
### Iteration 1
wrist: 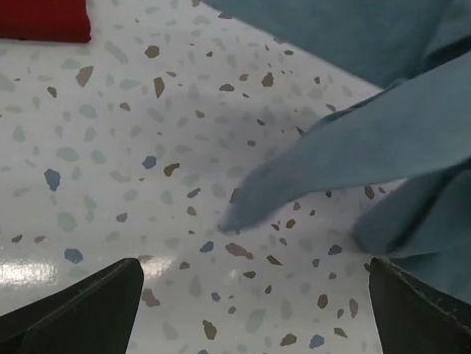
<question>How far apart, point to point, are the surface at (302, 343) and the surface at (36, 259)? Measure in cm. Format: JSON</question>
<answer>{"result_cm": 25.9}</answer>
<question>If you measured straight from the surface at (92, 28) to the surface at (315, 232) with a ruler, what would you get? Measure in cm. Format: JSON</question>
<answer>{"result_cm": 33.1}</answer>

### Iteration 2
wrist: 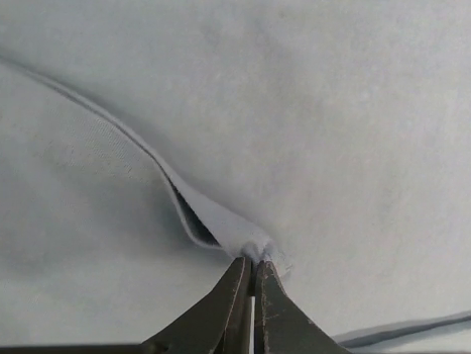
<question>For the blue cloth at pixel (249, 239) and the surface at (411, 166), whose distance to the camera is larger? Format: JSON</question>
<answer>{"result": "surface at (411, 166)"}</answer>
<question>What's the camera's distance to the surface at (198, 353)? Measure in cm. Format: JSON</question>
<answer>{"result_cm": 6.7}</answer>
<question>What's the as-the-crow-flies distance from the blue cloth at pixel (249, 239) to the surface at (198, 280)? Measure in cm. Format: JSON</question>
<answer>{"result_cm": 3.5}</answer>
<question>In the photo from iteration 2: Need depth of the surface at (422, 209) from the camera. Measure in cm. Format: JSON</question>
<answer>{"result_cm": 20.9}</answer>
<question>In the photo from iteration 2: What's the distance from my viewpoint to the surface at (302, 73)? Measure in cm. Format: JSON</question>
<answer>{"result_cm": 16.6}</answer>
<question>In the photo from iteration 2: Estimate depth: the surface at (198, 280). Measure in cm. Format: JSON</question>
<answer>{"result_cm": 18.5}</answer>
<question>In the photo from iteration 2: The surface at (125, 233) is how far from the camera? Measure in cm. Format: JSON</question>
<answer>{"result_cm": 16.8}</answer>
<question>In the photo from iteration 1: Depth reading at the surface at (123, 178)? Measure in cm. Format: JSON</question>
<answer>{"result_cm": 39.6}</answer>
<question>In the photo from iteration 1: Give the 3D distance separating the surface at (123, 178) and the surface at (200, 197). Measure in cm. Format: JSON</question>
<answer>{"result_cm": 7.8}</answer>
